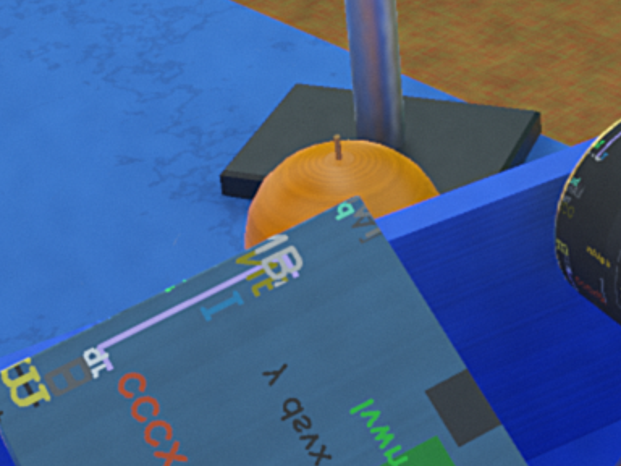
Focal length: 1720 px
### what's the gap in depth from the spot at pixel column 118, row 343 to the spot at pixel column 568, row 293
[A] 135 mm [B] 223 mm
[B] 223 mm

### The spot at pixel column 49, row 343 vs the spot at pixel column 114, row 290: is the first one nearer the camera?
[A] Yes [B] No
[A] Yes

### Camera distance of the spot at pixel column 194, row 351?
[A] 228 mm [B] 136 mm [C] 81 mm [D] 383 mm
[D] 383 mm

